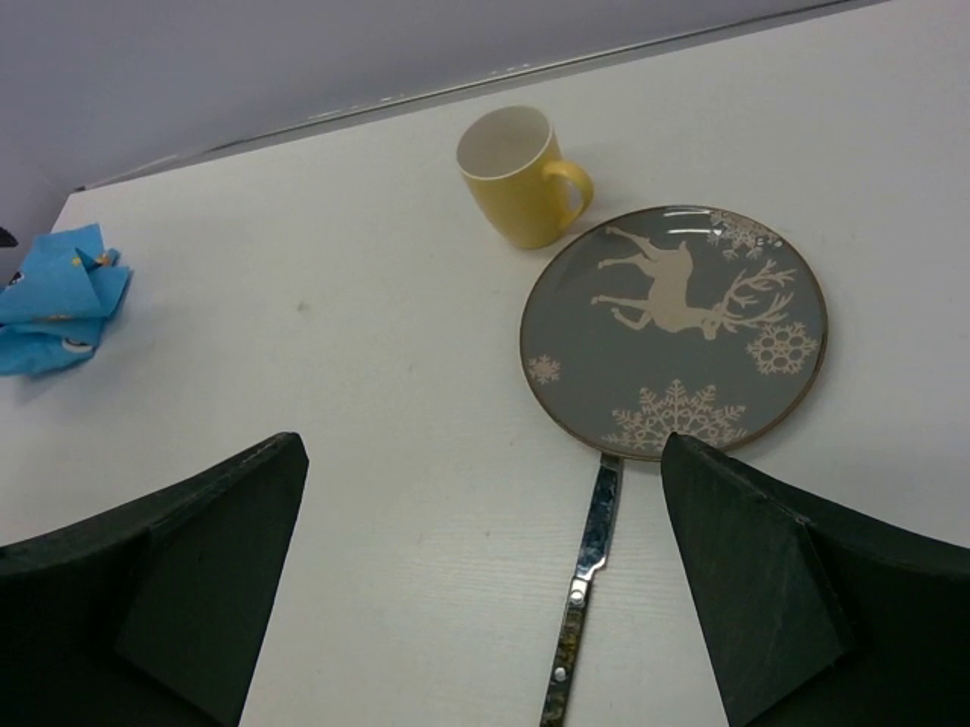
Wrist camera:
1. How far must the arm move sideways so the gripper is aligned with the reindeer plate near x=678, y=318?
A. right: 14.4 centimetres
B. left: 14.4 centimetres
A
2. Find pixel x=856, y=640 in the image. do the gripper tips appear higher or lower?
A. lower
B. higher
B
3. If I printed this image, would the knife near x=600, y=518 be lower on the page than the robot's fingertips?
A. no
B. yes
B
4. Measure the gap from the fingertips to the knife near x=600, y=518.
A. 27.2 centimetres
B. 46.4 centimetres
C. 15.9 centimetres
A
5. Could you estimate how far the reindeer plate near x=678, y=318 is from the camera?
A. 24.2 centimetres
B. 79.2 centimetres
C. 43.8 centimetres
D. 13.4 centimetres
C
